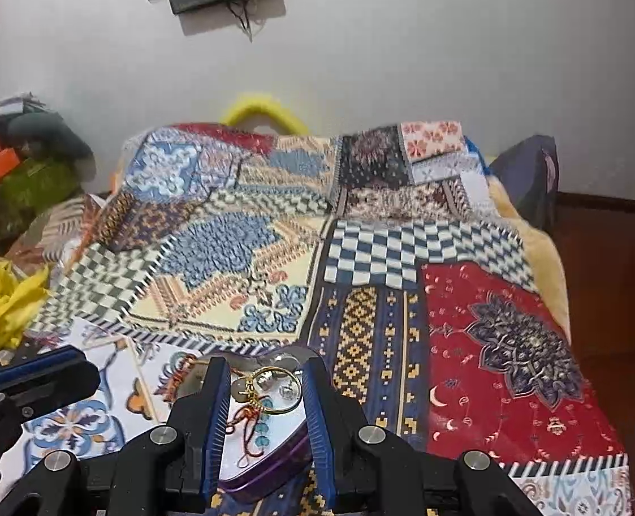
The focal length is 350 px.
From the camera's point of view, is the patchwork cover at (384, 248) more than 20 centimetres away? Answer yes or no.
yes
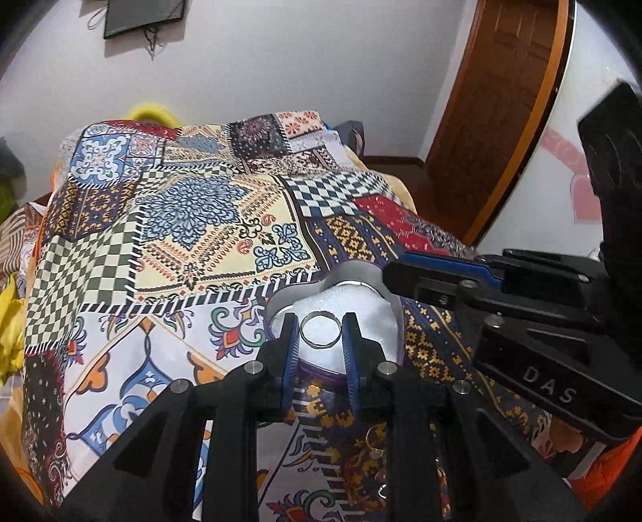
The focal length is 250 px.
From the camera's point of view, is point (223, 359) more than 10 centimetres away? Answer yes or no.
yes
